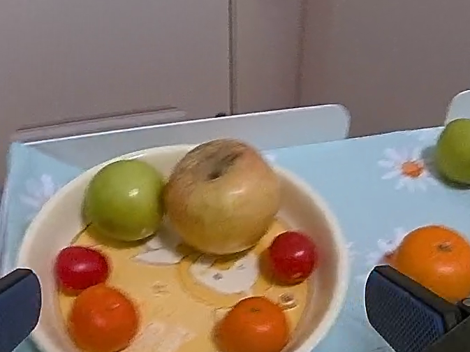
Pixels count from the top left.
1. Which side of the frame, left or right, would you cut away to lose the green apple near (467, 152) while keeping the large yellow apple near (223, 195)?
right
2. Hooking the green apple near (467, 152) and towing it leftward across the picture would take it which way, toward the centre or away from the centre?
toward the centre
